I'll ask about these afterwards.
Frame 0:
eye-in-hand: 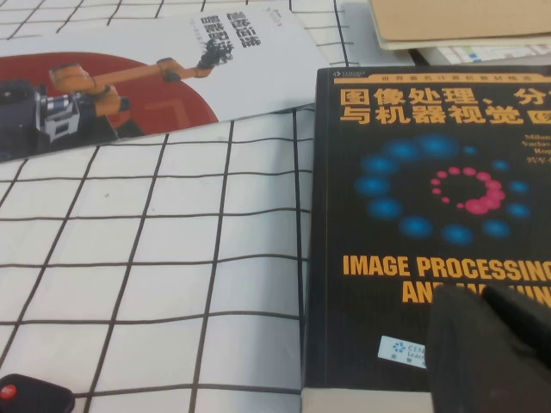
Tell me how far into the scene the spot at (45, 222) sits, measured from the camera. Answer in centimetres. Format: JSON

{"answer_cm": 31.9}

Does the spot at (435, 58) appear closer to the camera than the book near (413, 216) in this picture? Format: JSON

{"answer": false}

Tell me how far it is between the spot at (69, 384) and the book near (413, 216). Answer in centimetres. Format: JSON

{"answer_cm": 18.0}

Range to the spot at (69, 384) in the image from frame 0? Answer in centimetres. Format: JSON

{"answer_cm": 23.7}

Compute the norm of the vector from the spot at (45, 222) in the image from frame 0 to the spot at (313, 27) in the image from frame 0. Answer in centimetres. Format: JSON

{"answer_cm": 32.5}

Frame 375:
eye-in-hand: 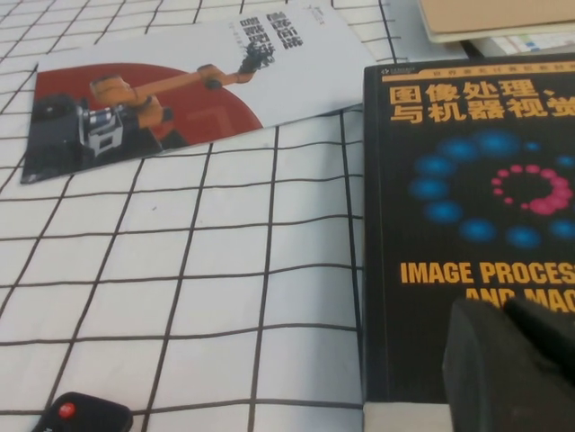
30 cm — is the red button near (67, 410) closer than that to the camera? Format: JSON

{"answer": true}

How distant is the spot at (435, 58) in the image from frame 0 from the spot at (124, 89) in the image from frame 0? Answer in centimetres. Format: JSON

{"answer_cm": 25.5}

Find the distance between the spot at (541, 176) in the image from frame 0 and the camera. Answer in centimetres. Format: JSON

{"answer_cm": 27.9}

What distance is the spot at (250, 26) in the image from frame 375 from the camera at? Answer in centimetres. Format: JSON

{"answer_cm": 52.3}

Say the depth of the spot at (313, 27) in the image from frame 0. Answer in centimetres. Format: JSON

{"answer_cm": 51.4}

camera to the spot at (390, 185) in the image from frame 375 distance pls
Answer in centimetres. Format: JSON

{"answer_cm": 28.4}

